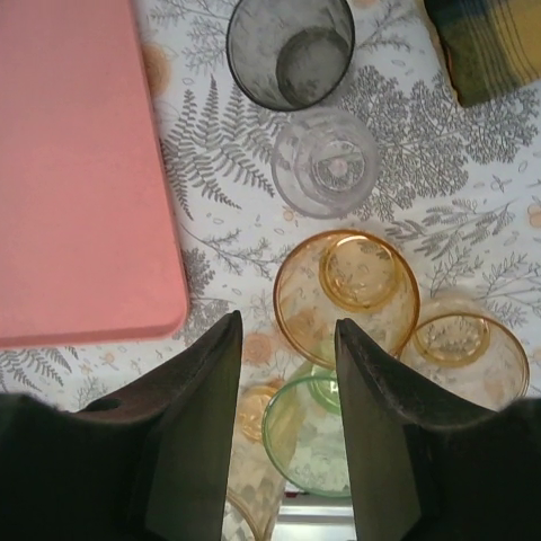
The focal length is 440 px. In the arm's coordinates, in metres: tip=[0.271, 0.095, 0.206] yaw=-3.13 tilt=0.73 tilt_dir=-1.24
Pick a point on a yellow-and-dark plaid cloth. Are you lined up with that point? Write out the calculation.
Yellow-and-dark plaid cloth: pixel (539, 34)
Going straight down, the gripper lands at: (362, 248)
Gap right in the image ≈ 0.101 m
Gap up in the image ≈ 0.133 m
Image right, in the arm's axes = (cos(yaw), sin(yaw)) = (cos(-3.13), sin(-3.13)) = (-1.000, -0.012)
Image up, in the arm's axes = (-sin(yaw), cos(yaw)) = (0.012, -1.000)
Move = gap right · image right + gap up · image up = 0.101 · (-1.000, -0.012) + 0.133 · (0.012, -1.000) = (-0.099, -0.134) m
Target = tip + move = (0.271, 0.095) + (-0.099, -0.134) = (0.172, -0.039) m
Distance to move = √((-0.099)² + (-0.134)²) = 0.167 m
Lined up (within 0.02 m)? 0.167 ≥ 0.02, so no
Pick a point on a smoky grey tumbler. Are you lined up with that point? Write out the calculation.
Smoky grey tumbler: pixel (291, 51)
Going straight down, the gripper lands at: (362, 248)
Gap right in the image ≈ -0.053 m
Gap up in the image ≈ 0.141 m
Image right, in the arm's axes = (cos(yaw), sin(yaw)) = (cos(-3.13), sin(-3.13)) = (-1.000, -0.012)
Image up, in the arm's axes = (-sin(yaw), cos(yaw)) = (0.012, -1.000)
Move = gap right · image right + gap up · image up = -0.053 · (-1.000, -0.012) + 0.141 · (0.012, -1.000) = (0.055, -0.140) m
Target = tip + move = (0.271, 0.095) + (0.055, -0.140) = (0.326, -0.045) m
Distance to move = √(0.055² + (-0.140)²) = 0.150 m
Lined up (within 0.02 m)? 0.150 ≥ 0.02, so no
